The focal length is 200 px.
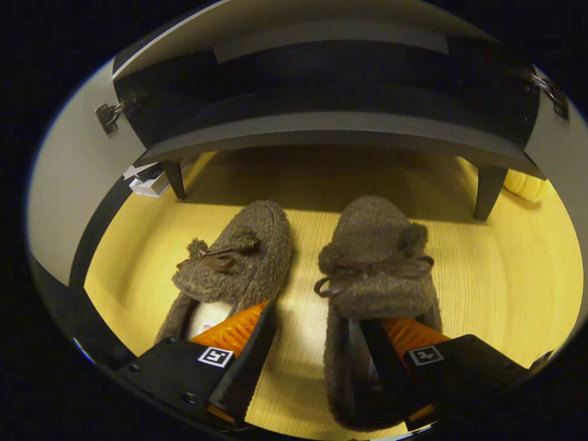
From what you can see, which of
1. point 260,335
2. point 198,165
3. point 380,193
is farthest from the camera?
point 198,165

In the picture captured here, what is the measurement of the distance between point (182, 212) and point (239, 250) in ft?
0.71

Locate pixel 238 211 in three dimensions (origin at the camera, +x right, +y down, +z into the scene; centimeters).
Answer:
(-7.5, -1.5, 25.6)

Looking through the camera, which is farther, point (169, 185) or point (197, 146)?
point (169, 185)

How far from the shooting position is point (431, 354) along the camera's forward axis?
45mm

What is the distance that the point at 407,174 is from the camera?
0.24 metres

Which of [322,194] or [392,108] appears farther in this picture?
[322,194]

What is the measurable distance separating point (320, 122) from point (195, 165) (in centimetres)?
35.1

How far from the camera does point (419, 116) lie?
0.12 metres

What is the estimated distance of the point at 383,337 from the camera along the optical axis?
78 millimetres

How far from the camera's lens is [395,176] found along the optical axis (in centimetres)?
24.0

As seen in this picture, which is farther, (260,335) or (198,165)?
(198,165)

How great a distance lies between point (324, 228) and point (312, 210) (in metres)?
0.03

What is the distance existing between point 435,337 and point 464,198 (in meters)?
0.23

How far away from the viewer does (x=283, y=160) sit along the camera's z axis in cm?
31.2

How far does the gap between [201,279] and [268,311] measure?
0.176 feet

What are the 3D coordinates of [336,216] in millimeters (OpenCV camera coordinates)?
(48, -5, 217)

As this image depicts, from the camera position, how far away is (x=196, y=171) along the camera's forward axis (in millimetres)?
363

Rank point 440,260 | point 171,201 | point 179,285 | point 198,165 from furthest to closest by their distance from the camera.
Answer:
1. point 198,165
2. point 171,201
3. point 440,260
4. point 179,285

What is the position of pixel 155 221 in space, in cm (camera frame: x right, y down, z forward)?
(-26.3, 0.0, 30.0)

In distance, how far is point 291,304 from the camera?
0.17m

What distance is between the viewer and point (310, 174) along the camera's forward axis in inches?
10.82

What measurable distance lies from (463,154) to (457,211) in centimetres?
12.8
